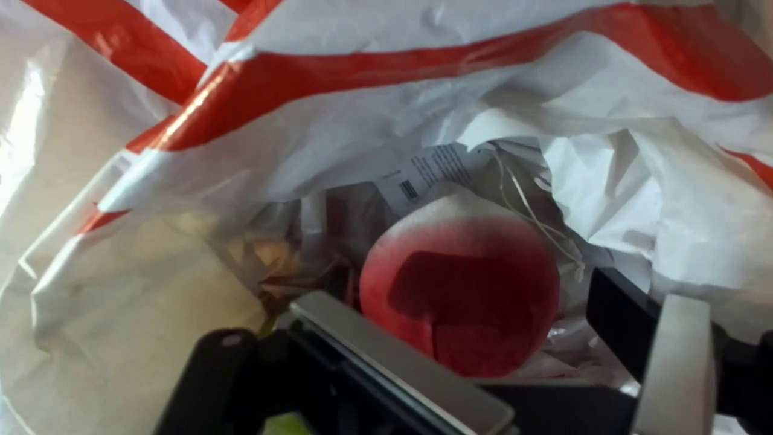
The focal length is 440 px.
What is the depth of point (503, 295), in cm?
15.3
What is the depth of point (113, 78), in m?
0.153
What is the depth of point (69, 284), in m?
0.153
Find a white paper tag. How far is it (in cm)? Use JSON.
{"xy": [441, 164], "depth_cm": 18.9}
